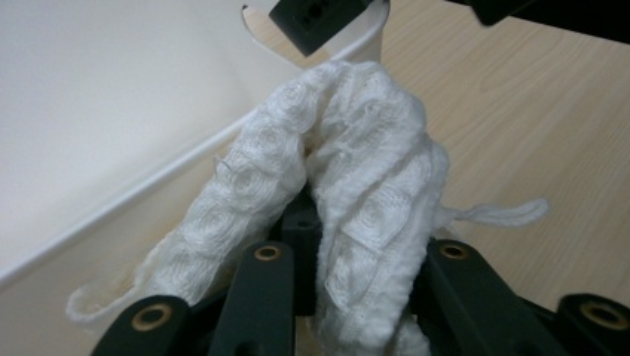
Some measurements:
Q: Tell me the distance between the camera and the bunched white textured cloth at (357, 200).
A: About 75mm.
